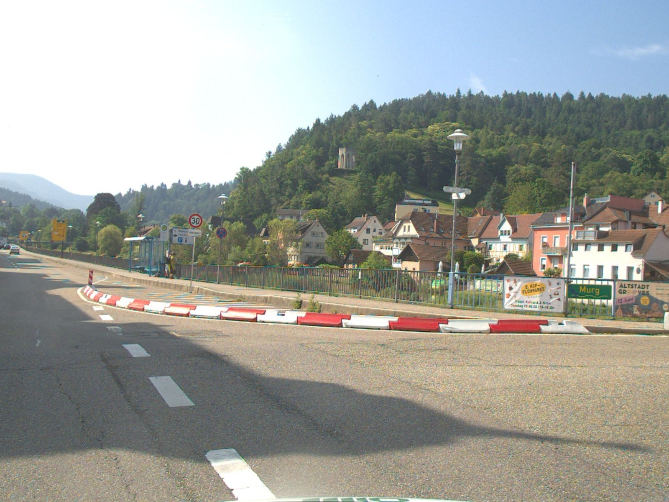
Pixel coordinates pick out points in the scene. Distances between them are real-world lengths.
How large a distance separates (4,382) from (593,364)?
24.1 ft

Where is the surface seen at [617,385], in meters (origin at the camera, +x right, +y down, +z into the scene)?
(3.21, 1.46, 7.75)

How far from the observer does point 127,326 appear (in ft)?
44.0

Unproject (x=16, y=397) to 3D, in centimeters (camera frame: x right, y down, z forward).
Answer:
(-316, 138, 663)

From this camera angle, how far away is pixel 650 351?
10.8 meters

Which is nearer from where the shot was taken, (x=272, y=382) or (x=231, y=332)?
(x=272, y=382)

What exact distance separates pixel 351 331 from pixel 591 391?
637 centimetres

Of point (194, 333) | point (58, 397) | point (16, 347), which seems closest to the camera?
point (58, 397)

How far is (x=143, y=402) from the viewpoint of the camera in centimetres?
646

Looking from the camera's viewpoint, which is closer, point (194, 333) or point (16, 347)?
point (16, 347)

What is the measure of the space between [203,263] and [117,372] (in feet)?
103

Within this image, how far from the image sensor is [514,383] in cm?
775

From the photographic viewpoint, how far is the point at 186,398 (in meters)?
6.80

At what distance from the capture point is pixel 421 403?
6.69 metres

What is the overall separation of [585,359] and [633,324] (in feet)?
17.3

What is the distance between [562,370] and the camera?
869cm

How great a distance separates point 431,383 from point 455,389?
1.19 feet

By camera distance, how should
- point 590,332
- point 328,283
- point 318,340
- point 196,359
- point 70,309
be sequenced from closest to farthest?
point 196,359 < point 318,340 < point 590,332 < point 70,309 < point 328,283

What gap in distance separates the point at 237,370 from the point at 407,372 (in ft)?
6.79

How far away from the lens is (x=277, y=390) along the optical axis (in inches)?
281

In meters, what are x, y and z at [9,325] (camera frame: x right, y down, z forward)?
(-6.19, 1.35, 12.73)

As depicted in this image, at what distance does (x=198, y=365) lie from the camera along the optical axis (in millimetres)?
8602
